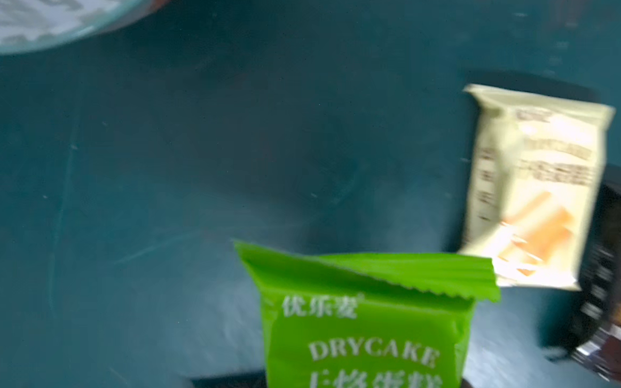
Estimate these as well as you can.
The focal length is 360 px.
The distance from pixel (383, 72) to the green packet @ (363, 384) is 103 millimetres.
From the viewpoint of this photo, pixel (353, 293) is 67 millimetres away.
The green packet @ (363, 384) lies at roughly 69 millimetres from the camera.
Measured from the camera, pixel (383, 72) is 134 millimetres away.
The depth of pixel (195, 271) is 155 millimetres.
Pixel (611, 245) is at a depth of 127 millimetres.
Pixel (236, 361) sits 162 millimetres from the camera.
Between pixel (338, 322) and pixel (573, 165), the object deeper in the scene is pixel (573, 165).
